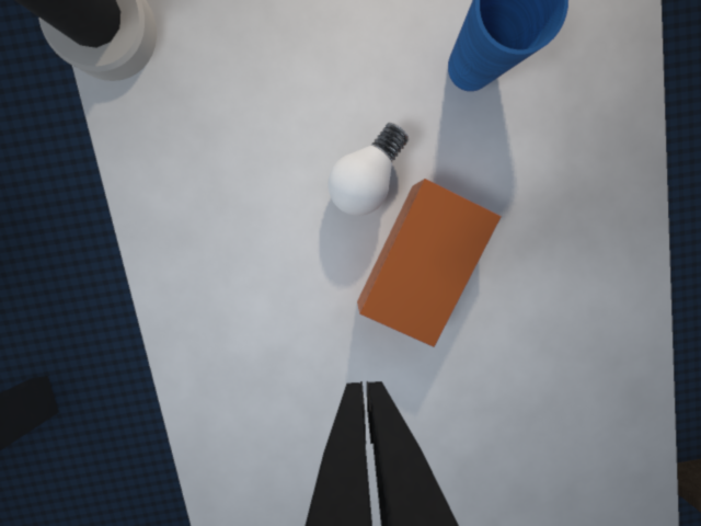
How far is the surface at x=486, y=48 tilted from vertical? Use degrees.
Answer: approx. 7 degrees
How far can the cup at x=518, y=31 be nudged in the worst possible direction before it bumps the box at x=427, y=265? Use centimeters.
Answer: approx. 9.7 cm
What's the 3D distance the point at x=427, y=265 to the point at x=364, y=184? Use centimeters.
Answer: approx. 9.0 cm
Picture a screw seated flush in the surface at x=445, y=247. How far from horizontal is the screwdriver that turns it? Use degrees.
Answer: approx. 90 degrees
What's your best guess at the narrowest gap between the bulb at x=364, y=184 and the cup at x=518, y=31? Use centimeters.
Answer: approx. 7.4 cm
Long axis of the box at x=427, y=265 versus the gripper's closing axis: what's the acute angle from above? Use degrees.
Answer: approx. 63 degrees
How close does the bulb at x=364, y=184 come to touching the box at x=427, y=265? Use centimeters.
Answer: approx. 2.1 cm
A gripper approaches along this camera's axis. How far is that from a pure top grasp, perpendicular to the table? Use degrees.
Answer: approx. 7 degrees
